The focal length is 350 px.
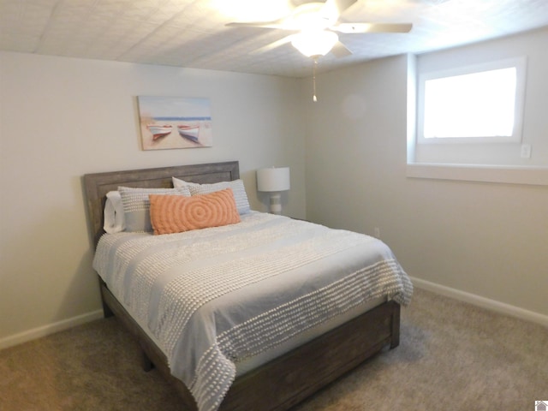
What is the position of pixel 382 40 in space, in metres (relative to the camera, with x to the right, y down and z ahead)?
(0.81, -1.24, 2.62)

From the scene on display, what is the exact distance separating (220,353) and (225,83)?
2772 millimetres

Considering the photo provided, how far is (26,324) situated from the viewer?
2.72m

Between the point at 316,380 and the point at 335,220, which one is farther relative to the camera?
the point at 335,220

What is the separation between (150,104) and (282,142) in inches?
62.0

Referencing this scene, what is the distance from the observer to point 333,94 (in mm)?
3809

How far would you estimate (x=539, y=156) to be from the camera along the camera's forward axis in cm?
262

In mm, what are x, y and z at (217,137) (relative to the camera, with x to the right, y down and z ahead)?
(-574, -697, 3559)

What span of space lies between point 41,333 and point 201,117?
2287mm

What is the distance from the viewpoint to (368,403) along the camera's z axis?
1914 millimetres

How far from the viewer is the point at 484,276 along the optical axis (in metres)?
2.89

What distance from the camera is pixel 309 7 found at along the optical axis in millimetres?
1624

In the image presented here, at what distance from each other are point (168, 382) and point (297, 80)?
11.2ft

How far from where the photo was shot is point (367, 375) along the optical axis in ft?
7.03

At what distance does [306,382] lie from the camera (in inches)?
74.0

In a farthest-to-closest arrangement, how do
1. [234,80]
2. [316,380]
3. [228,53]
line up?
1. [234,80]
2. [228,53]
3. [316,380]

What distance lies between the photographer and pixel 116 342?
2.63m

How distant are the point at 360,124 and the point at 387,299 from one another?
1962 mm

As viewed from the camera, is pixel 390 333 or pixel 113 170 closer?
pixel 390 333

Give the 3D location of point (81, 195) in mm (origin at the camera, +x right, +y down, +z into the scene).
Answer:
(-1570, -80, 2840)

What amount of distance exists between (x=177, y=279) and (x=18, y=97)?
1929 millimetres

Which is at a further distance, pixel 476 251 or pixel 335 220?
pixel 335 220

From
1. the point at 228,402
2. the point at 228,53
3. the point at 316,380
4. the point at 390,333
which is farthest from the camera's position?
the point at 228,53
